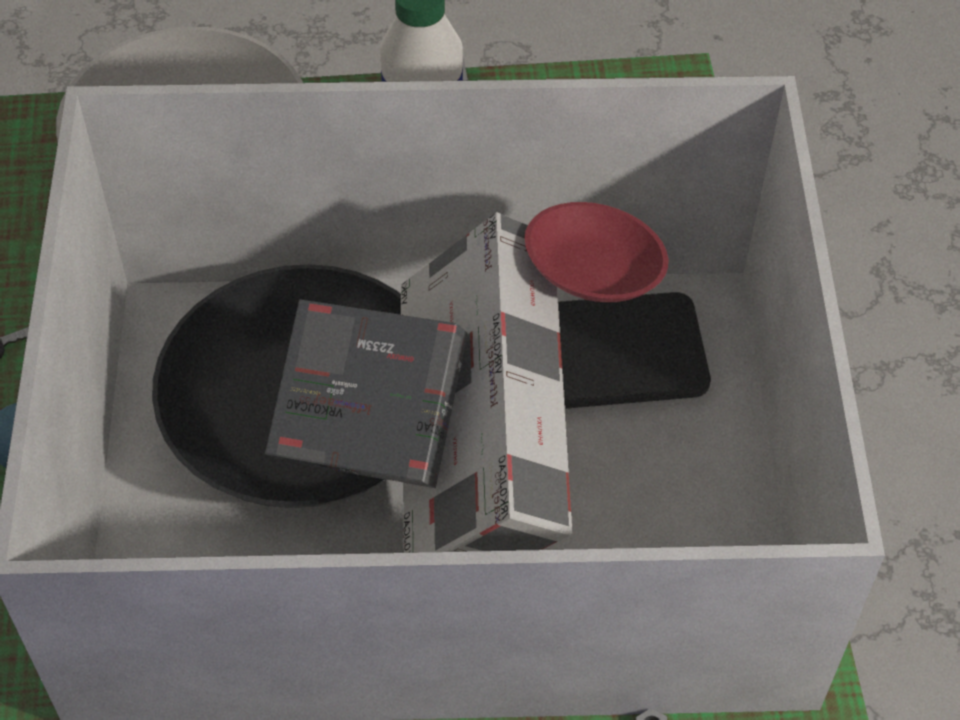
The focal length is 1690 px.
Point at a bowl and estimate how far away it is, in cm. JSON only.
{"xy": [596, 251], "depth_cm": 92.3}
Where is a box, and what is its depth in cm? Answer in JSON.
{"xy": [494, 401], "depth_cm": 85.6}
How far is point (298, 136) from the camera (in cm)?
95.0
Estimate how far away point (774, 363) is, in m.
0.970
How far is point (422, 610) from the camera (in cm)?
78.9
